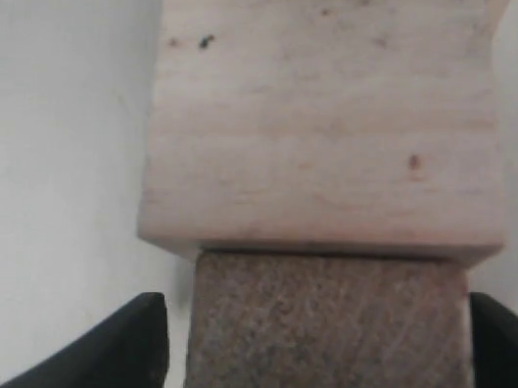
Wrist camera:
### how much distance between gripper fingers and the shaded cube at [323, 361]
Give it in inches.
Roughly 2.0 in.

### In the gripper frame, how far must I translate up or down so I'm aligned with the wider pale cube at [323, 125], in inches?
2.3 in up.

